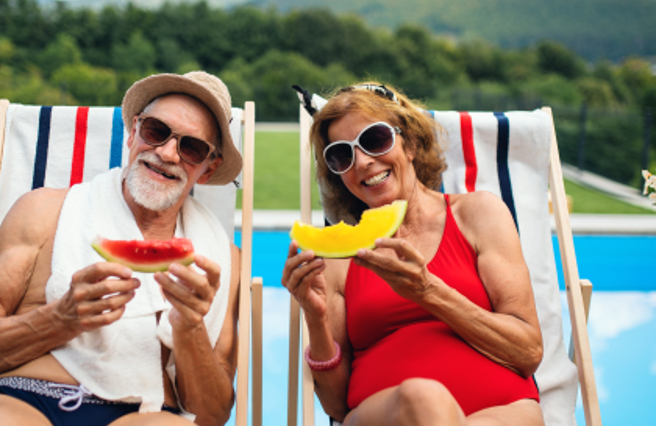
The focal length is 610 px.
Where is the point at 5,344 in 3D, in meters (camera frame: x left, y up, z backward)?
(1.15, -0.47, -2.09)

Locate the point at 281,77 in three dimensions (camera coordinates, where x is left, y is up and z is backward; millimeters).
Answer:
(3002, 8811, -39151)

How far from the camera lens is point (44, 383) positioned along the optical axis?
7.07 feet

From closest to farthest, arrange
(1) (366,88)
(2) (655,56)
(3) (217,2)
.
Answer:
(1) (366,88) < (3) (217,2) < (2) (655,56)

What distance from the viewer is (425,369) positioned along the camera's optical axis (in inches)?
91.9

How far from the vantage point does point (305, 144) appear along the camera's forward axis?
10.2ft

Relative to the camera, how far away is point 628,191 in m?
12.8

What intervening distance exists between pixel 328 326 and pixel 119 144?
1.59 meters

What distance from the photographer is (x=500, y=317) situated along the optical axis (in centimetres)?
240

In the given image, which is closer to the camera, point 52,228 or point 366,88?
point 52,228

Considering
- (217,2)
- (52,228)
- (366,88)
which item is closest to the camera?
(52,228)

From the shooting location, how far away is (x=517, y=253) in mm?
2594

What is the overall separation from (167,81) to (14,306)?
1.08 metres

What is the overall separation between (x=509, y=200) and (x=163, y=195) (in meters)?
1.93

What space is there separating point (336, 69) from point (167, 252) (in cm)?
4534

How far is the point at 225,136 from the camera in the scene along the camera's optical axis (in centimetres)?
266

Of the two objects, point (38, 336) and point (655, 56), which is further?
point (655, 56)

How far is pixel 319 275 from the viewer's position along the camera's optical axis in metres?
2.41

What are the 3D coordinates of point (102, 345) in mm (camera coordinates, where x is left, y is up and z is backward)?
(844, -497, -2226)

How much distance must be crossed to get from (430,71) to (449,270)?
171 ft

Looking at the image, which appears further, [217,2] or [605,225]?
[217,2]

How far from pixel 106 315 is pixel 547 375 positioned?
2094 millimetres

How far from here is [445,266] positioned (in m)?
2.56
